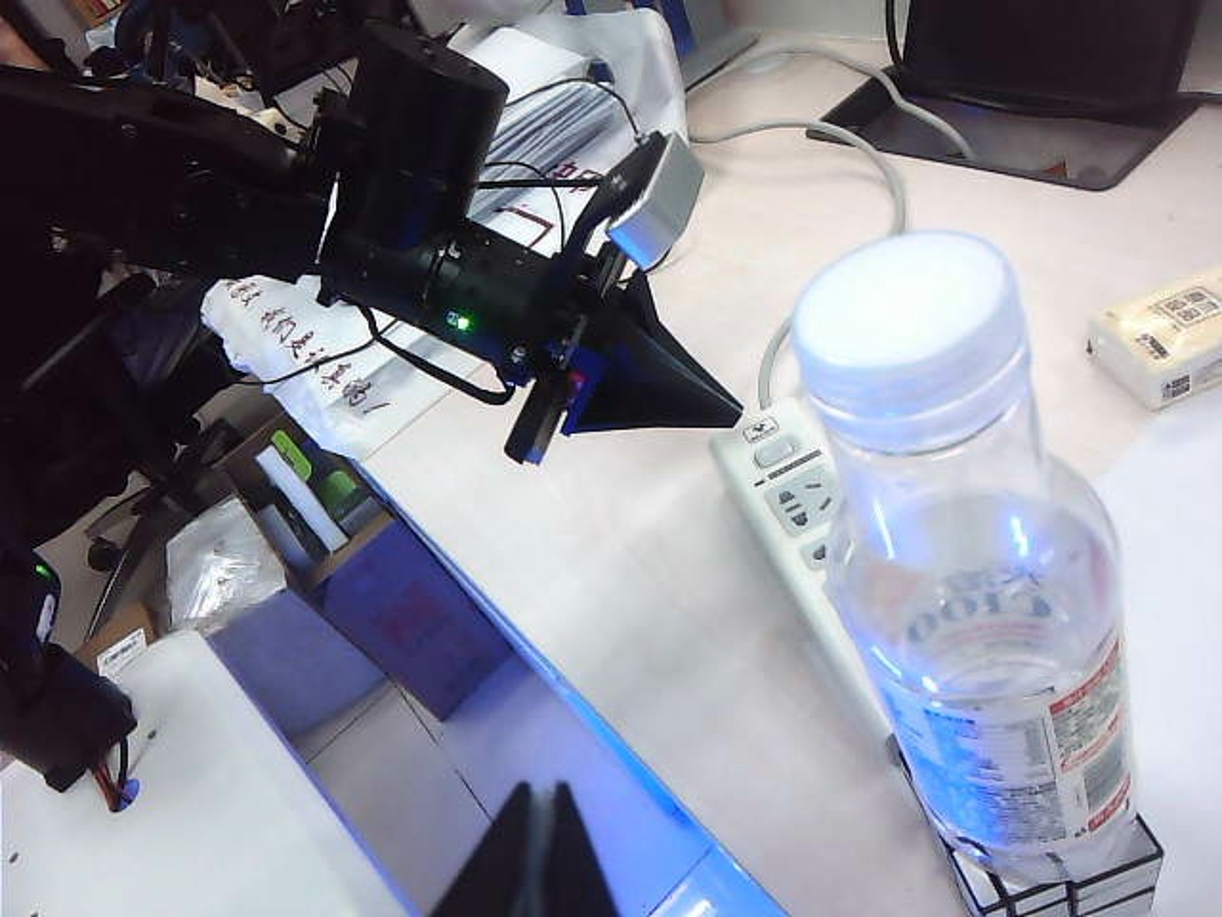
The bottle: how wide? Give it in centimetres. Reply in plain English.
Best guess: 6.1cm.
